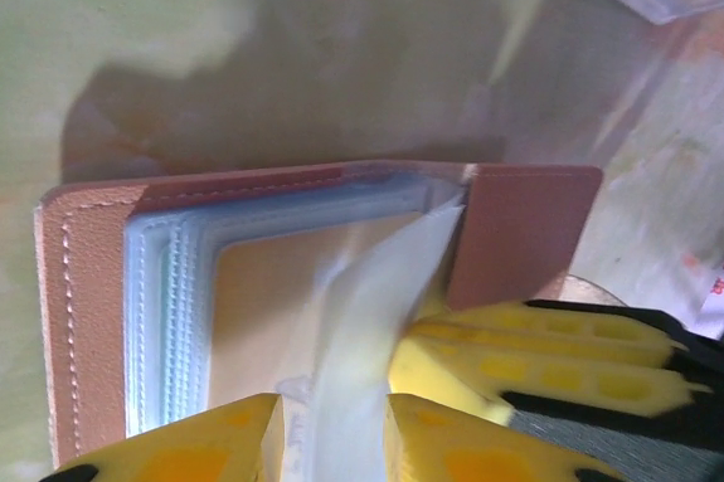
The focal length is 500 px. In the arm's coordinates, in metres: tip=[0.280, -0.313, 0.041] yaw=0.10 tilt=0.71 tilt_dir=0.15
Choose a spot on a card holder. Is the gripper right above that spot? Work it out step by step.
Card holder: at (82, 308)
Spot straight below the gripper: (288, 347)
Gap right in the picture ≈ -0.035 m
Gap up in the picture ≈ 0.022 m
Picture right, in the arm's axes = (cos(yaw), sin(yaw)) = (cos(0.10), sin(0.10)) = (0.995, 0.100)
Picture up, in the arm's axes = (-sin(yaw), cos(yaw)) = (-0.100, 0.995)
Move = gap right × picture right + gap up × picture up = -0.035 × (0.995, 0.100) + 0.022 × (-0.100, 0.995) = (-0.037, 0.018) m
Target = tip + move = (0.280, -0.313) + (-0.037, 0.018) = (0.243, -0.295) m
Length of the move = √((-0.037)² + 0.018²) = 0.041 m
Lined up (within 0.02 m)? 0.041 ≥ 0.02, so no
